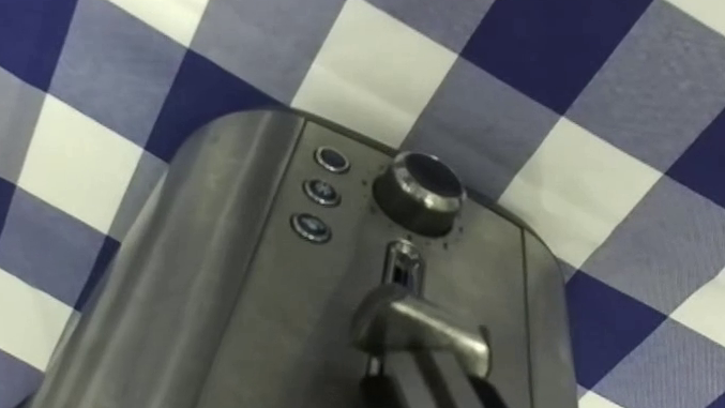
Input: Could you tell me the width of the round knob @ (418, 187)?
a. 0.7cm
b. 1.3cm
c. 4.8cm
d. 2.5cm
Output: d
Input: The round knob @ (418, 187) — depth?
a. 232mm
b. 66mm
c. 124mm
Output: a
